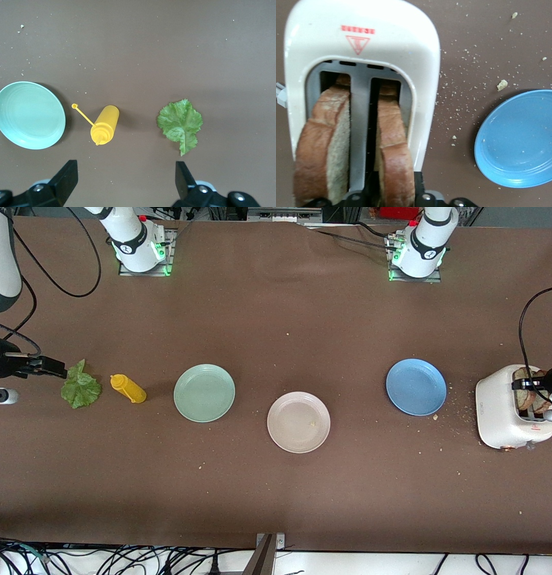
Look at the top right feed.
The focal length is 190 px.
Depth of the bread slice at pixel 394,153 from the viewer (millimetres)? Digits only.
113

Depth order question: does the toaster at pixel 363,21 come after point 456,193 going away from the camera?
No.

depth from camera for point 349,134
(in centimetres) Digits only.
16.6

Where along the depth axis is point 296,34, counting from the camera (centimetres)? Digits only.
13.6

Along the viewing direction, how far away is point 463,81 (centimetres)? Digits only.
31.8

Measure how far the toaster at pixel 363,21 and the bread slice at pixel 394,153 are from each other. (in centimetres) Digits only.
9.3

